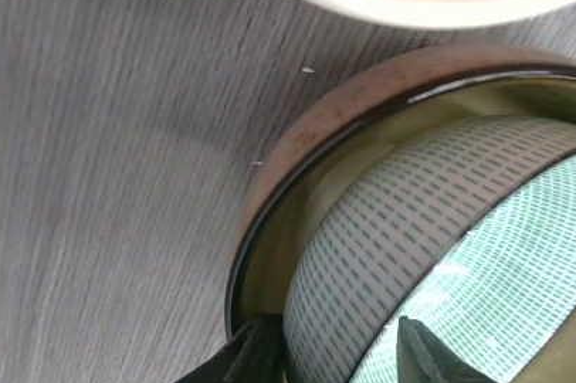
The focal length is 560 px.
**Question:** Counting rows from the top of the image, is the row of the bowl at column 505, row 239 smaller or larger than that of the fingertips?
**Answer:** smaller

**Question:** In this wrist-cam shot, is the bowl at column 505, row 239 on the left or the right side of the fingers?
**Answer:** right

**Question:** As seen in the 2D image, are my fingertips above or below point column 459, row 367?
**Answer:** above

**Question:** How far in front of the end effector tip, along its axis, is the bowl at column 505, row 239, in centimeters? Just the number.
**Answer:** 3.7

